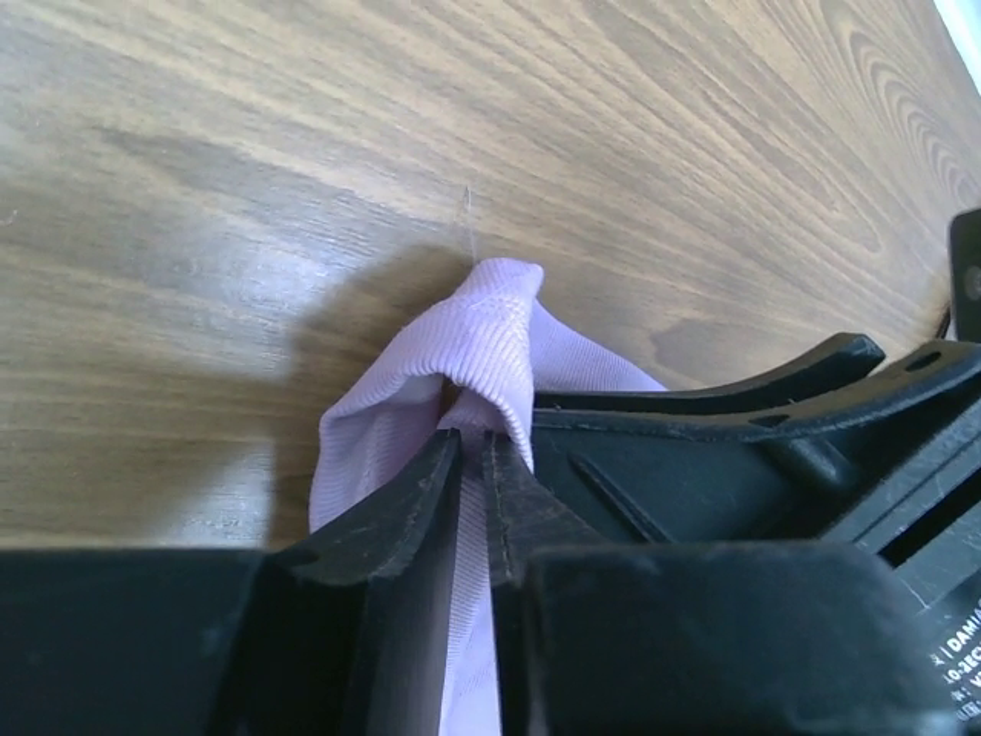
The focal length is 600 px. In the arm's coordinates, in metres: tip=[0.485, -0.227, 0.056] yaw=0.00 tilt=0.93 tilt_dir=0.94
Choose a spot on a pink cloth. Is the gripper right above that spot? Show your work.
Pink cloth: at (488, 338)
Going straight down, the gripper lands at: (471, 442)
Offset right in the image: about 0.001 m
Offset up in the image: about 0.027 m
Image right, in the arm's axes = (cos(yaw), sin(yaw)) = (cos(0.00), sin(0.00)) = (1.000, 0.000)
Image up, in the arm's axes = (-sin(yaw), cos(yaw)) = (0.000, 1.000)
Move = offset right * image right + offset up * image up = 0.001 * (1.000, 0.000) + 0.027 * (0.000, 1.000) = (0.001, 0.027) m
New position = tip + move = (0.485, -0.227) + (0.001, 0.027) = (0.486, -0.200) m
Length of the move = sqrt(0.001^2 + 0.027^2) = 0.027 m
Lined up (within 0.02 m)? 0.027 >= 0.02, so no
